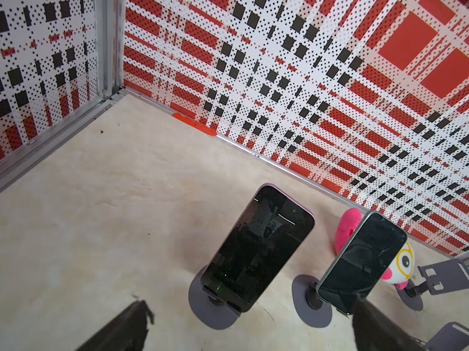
Moving from the plush toy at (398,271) to the phone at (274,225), does the horizontal pixel coordinate increase?
Answer:
no
When the wrist drifts left in the image from above the phone, is it going toward or away from the plush toy?
Answer:
away from
Assuming x increases rightward, does the stand at (313,309) have a smaller x-coordinate than the image's centre pixel?
Answer:
no
If a curtain were drawn across the photo starting from the right edge, would the stand at (313,309) be hidden before the centre is?
Answer:
yes
